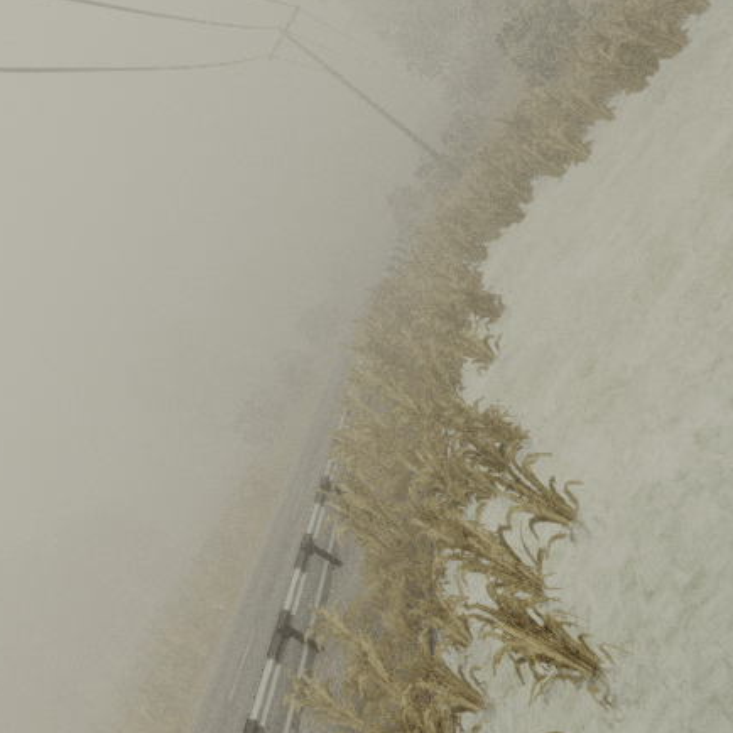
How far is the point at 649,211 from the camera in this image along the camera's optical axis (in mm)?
10524

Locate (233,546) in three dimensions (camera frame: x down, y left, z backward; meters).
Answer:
(8.58, 6.59, -26.48)

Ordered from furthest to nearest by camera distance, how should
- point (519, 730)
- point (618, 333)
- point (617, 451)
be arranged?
point (618, 333) > point (617, 451) > point (519, 730)

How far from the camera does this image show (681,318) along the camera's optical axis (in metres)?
8.03

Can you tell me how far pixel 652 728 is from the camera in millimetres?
5344

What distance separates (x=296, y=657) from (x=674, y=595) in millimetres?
7574

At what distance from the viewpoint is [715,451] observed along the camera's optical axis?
20.8ft

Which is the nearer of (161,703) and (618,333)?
(618,333)

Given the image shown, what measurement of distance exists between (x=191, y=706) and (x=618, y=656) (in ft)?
52.1

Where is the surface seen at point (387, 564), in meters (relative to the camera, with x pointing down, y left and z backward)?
(3.44, -0.29, -10.03)

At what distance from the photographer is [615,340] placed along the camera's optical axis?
361 inches

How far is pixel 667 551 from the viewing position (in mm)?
6182

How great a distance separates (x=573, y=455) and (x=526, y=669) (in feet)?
9.68

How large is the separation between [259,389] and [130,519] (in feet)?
59.1

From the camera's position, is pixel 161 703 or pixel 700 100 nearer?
pixel 700 100

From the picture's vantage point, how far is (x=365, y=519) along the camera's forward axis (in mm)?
9325

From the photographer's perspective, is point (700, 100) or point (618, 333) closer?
point (618, 333)

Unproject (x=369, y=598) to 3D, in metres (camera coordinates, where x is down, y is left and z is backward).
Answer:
(3.76, 0.04, -9.36)

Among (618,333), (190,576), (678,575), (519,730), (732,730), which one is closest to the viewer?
(732,730)

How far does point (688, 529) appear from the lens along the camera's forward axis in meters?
6.11

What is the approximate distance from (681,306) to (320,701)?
24.2 ft
